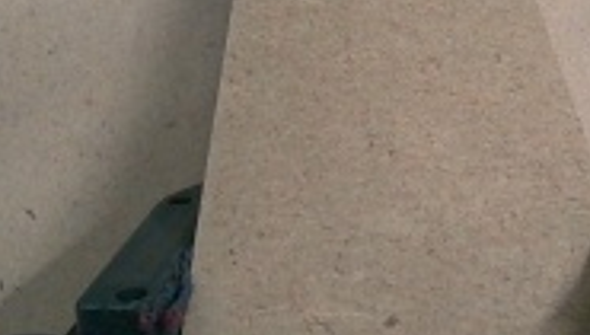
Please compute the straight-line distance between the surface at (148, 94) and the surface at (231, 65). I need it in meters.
about 0.025 m
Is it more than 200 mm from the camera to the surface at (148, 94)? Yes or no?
no
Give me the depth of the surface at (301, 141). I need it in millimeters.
about 92 mm
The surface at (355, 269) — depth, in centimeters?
about 8.2 cm
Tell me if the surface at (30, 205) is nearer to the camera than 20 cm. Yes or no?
yes
